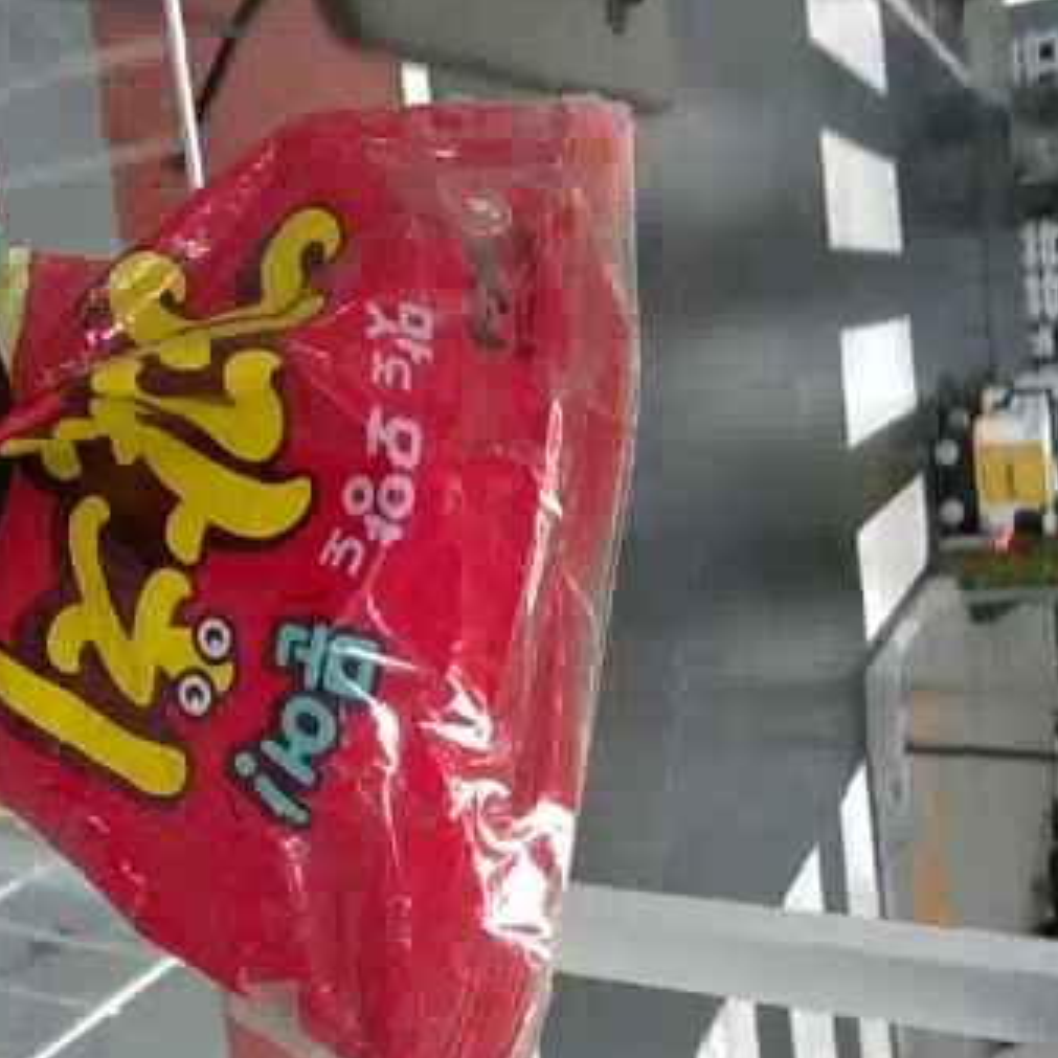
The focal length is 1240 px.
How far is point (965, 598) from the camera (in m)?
6.78
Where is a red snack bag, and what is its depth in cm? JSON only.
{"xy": [268, 657], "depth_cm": 16.5}
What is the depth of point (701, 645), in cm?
375.8
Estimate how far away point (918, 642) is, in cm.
589.7
